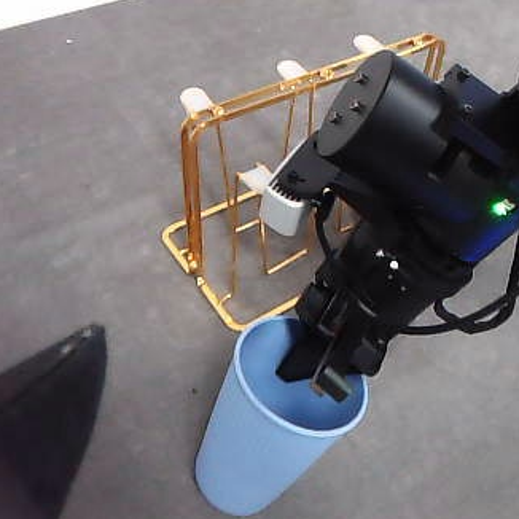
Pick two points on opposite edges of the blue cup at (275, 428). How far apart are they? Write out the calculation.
Physical span ~ 6.8 cm
Edges: (225, 378), (311, 464)
Span in the image = sqrt((311 - 225)**2 + (464 - 378)**2) = 122 px
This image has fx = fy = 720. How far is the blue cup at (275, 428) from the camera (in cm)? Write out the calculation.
Distance from the camera = focal length * physical span / span in the image = 720 * 6.8 / 122 = 40.1 cm
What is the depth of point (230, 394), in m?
0.400
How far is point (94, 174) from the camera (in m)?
0.677
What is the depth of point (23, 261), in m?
0.599
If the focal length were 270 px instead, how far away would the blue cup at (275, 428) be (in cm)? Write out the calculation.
Distance from the camera = focal length * physical span / span in the image = 270 * 6.8 / 122 = 15.0 cm
